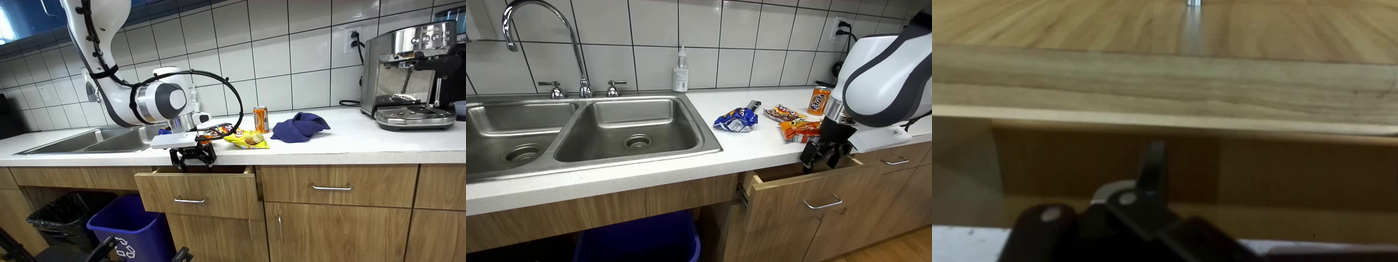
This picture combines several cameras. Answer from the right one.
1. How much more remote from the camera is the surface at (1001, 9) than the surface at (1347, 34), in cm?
2.5 cm
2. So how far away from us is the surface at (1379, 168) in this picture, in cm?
25.5 cm
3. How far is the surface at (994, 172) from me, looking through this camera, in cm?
27.8 cm
